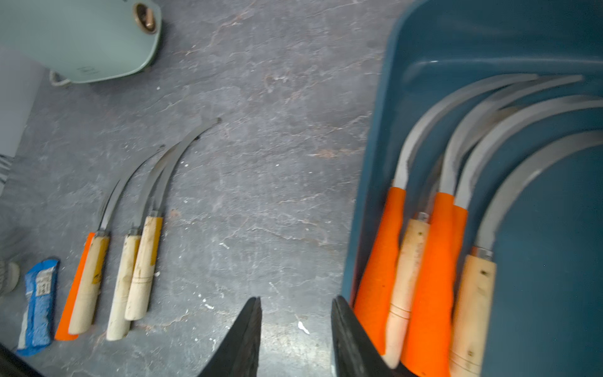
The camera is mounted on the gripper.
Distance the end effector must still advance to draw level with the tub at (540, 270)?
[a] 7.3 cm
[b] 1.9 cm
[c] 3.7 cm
[a]
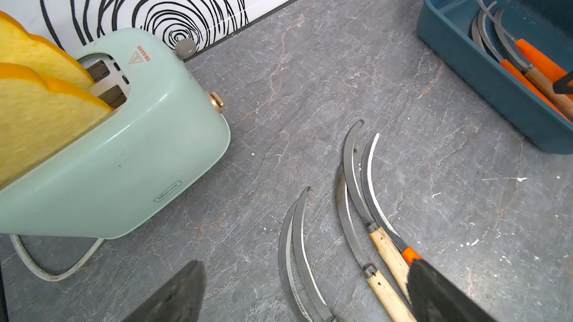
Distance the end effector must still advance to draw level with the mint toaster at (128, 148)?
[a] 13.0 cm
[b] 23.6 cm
[a]
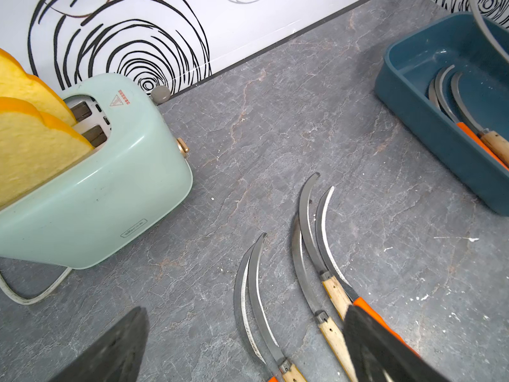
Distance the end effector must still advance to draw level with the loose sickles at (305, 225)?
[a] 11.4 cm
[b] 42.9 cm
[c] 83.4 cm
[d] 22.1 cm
[d]
